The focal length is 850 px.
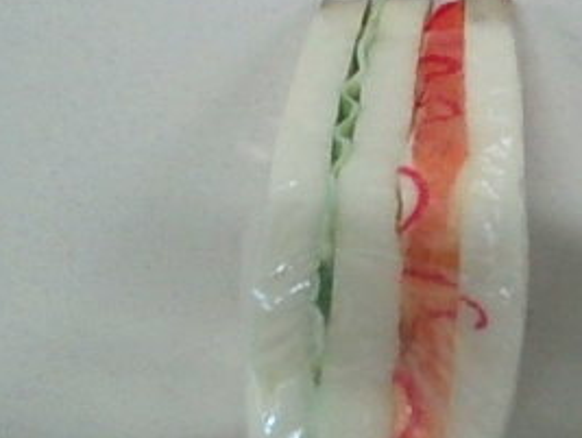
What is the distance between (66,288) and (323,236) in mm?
103

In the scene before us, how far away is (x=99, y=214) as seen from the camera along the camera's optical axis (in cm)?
22.6

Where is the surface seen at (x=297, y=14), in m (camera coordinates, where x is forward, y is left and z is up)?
(0.208, -0.002, 0.050)

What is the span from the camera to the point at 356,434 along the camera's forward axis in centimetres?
13.8

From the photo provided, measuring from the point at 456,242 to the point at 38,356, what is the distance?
0.133 m

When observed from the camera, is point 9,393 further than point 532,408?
Yes

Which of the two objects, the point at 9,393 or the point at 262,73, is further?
the point at 9,393

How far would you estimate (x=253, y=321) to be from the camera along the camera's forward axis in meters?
0.150

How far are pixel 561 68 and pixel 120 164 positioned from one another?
4.43 inches

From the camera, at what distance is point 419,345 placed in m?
0.142

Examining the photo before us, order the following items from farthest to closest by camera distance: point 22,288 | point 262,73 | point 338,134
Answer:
point 22,288 > point 262,73 > point 338,134

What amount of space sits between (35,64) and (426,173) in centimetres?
11.4

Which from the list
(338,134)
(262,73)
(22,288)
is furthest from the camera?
(22,288)

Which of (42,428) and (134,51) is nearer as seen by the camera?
(134,51)

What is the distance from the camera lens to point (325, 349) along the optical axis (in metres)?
0.144

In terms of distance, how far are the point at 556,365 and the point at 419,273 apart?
0.084 metres

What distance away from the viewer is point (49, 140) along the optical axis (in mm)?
225

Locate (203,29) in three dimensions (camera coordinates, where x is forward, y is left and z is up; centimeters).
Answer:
(21.3, 2.1, 4.6)

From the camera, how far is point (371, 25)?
7.49 inches

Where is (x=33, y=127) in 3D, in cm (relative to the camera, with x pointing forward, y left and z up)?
(22.5, 6.4, 2.3)

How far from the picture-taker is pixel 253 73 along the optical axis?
212mm

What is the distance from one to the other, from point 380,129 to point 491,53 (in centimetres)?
3.3

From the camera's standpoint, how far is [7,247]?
23.2 cm
